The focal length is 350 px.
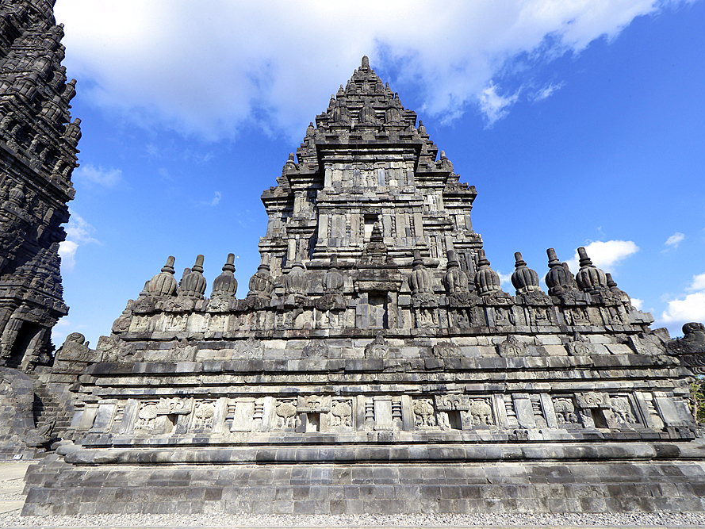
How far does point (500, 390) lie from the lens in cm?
808

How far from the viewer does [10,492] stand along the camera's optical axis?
9.67m

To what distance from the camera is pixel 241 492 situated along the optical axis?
7113 mm

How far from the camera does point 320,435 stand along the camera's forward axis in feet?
25.6

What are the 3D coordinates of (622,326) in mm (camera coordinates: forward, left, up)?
(9024, -7102, -1617)

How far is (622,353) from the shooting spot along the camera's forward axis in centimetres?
857

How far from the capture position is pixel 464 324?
9.36 m

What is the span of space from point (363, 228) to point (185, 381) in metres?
10.4

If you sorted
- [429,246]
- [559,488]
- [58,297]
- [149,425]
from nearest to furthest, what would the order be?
[559,488] < [149,425] < [429,246] < [58,297]

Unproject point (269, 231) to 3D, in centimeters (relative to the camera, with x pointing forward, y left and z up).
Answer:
(2123, 498, 203)

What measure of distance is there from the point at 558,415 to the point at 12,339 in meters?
30.0

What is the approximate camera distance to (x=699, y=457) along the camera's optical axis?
7.15 metres

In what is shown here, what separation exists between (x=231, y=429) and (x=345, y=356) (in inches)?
120

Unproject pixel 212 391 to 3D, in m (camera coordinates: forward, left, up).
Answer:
(8.39, 3.30, -2.99)

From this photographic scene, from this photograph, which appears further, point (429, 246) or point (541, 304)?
point (429, 246)

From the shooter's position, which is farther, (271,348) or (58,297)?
(58,297)

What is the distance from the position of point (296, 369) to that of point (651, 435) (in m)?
7.98

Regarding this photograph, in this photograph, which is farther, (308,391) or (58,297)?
(58,297)

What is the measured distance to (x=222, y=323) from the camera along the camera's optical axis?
9.60 metres

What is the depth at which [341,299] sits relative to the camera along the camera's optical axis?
9.68 m

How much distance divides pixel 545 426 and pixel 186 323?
9.23 metres

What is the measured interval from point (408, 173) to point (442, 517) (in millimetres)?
15153

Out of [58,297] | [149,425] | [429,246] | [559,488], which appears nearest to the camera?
[559,488]
